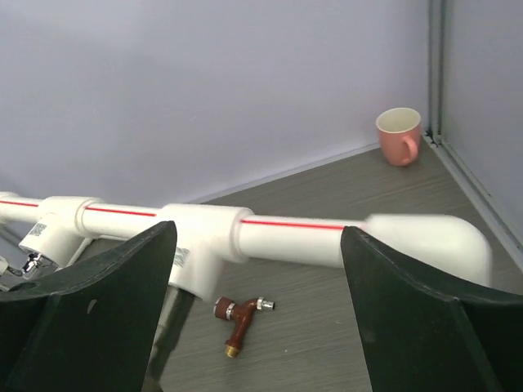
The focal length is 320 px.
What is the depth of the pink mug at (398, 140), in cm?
66.2
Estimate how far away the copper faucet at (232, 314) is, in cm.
56.2
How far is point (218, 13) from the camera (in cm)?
57.2
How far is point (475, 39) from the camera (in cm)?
51.5
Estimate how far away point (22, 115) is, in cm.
69.1
